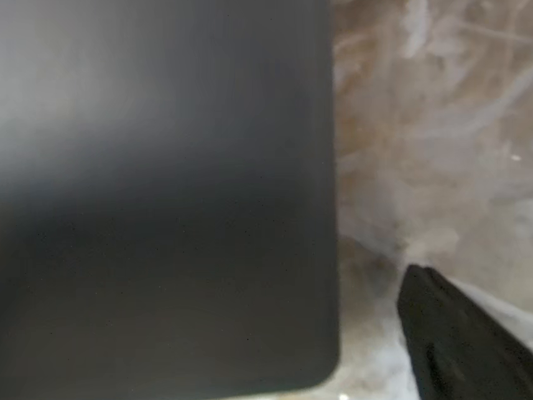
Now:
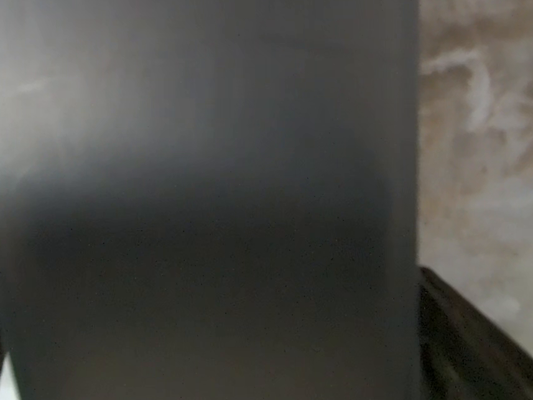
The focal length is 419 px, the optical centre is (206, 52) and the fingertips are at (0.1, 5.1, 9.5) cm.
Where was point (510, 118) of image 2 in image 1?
[449, 43]
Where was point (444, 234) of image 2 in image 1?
[383, 165]
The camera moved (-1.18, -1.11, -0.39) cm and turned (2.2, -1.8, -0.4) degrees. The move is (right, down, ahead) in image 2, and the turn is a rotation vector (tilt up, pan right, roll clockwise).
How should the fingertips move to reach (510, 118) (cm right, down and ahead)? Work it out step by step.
Same point in image 1: (449, 43)
Lens distortion: small, but non-square pixels can throw off triangulation
Depth ≈ 8.8 cm
Right of the camera = (x − centre x) × depth ÷ focal length = (510 − 206) × 8.8 ÷ 419 = 6.4 cm
Down from the camera = (y − centre y) × depth ÷ focal length = (118 − 52) × 8.8 ÷ 419 = 1.4 cm
From the fingertips = (right, down, depth) − fingertips = (6.4, 1.4, 8.8) − (0.1, 5.1, 9.5) = (6.3, -3.7, -0.7) cm
Is that point where the fingertips would close? no
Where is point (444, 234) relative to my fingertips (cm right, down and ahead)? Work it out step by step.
Same point in image 1: (383, 165)
Lens distortion: small, but non-square pixels can throw off triangulation
Depth ≈ 9.4 cm
Right of the camera ≈ 5.4 cm
Down from the camera ≈ 3.8 cm
From the fingertips = (right, down, depth) − fingertips = (5.4, 3.8, 9.4) − (0.1, 5.1, 9.5) = (5.3, -1.3, -0.1) cm
Is that point where the fingertips would close? no
